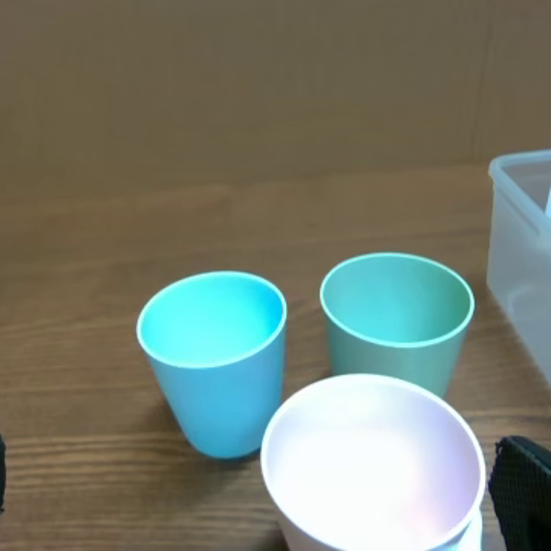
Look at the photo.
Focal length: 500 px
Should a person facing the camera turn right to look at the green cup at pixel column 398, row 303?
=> no
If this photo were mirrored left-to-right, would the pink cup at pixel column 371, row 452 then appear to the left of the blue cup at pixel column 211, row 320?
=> yes
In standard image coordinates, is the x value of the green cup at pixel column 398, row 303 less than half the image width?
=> no
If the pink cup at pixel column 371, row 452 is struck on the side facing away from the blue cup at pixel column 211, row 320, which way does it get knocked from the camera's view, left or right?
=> left
